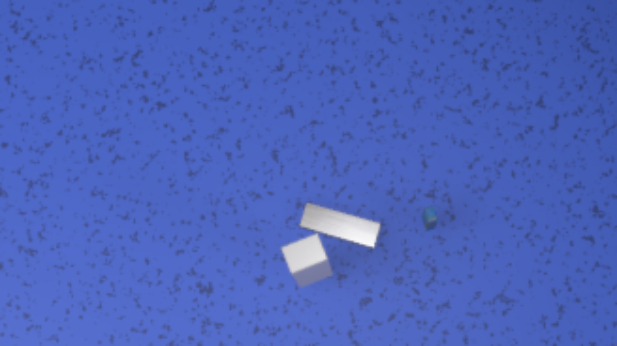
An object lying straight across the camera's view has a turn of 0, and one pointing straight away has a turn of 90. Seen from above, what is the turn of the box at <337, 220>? 17 degrees
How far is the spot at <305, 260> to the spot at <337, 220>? 12cm
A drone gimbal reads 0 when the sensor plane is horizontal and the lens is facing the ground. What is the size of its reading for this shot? 12 degrees
